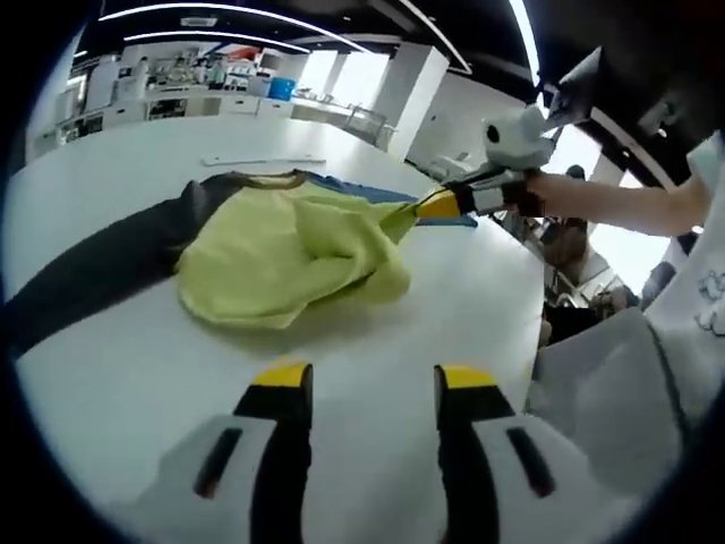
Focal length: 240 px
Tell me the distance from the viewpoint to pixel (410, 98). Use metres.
3.567 metres
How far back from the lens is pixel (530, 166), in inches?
8.1 inches
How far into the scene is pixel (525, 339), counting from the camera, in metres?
0.280 metres
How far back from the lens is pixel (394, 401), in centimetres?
15.9 centimetres
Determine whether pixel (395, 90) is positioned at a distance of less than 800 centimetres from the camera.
Yes
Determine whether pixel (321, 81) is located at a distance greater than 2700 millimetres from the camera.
Yes
